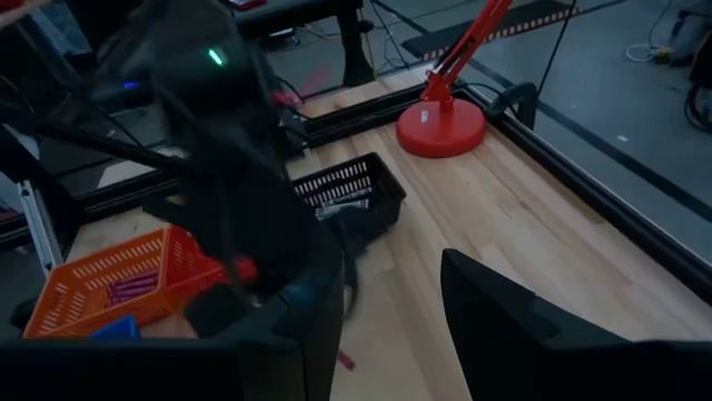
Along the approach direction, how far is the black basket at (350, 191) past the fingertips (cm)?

41.2

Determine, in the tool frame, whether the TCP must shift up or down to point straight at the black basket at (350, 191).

down

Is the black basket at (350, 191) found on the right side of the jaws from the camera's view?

no

